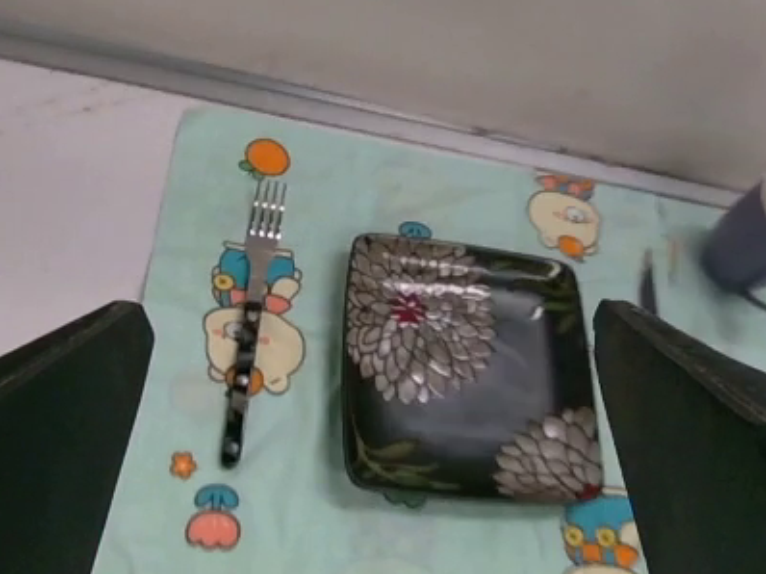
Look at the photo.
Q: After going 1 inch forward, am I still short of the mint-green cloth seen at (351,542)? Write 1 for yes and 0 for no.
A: 1
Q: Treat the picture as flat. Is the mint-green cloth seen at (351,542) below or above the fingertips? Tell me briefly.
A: The mint-green cloth seen at (351,542) appears below the fingertips in the picture.
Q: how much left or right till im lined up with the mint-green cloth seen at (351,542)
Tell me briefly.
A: Estimate: 0.9 inches to the left.
